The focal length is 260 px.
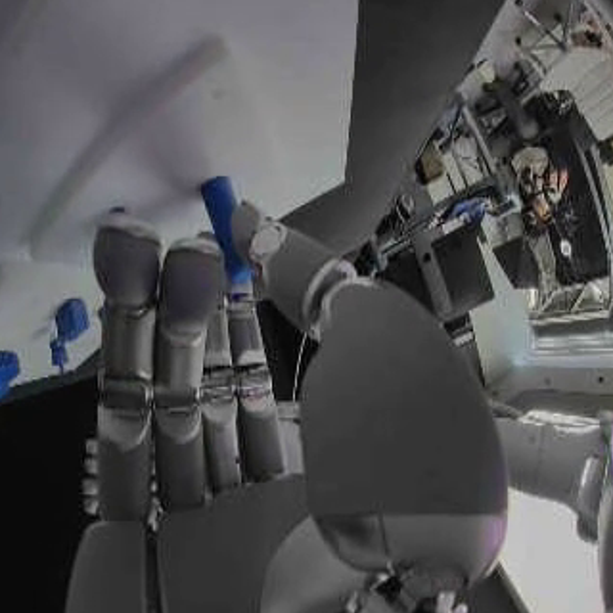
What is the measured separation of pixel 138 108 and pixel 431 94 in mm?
180

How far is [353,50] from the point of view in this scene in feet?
0.31

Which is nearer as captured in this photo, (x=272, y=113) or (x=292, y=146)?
(x=272, y=113)

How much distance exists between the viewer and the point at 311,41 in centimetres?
8.2

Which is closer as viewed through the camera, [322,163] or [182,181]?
[182,181]

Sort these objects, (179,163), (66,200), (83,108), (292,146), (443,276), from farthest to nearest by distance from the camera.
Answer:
1. (443,276)
2. (292,146)
3. (179,163)
4. (66,200)
5. (83,108)

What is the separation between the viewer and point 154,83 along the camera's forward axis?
0.207 ft

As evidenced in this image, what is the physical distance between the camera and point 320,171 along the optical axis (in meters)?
0.19

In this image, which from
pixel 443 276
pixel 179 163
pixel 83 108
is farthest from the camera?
pixel 443 276

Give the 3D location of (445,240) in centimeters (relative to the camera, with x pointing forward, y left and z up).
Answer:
(107.3, -63.1, 24.6)

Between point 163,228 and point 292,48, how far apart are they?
4.11 inches

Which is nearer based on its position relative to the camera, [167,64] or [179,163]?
[167,64]

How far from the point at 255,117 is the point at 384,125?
10.8cm

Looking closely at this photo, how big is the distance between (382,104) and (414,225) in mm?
1030

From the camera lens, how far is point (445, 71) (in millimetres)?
130

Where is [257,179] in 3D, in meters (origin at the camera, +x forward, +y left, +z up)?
(0.152, 0.029, 0.064)

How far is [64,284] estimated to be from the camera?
11.0cm

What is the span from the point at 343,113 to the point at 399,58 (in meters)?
0.04

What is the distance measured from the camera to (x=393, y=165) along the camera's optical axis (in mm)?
245

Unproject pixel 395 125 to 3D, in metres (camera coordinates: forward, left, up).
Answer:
(0.174, -0.069, 0.110)

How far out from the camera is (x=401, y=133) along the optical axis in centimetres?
18.8

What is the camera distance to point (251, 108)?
99 mm

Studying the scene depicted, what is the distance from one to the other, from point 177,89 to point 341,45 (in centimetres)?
6.9
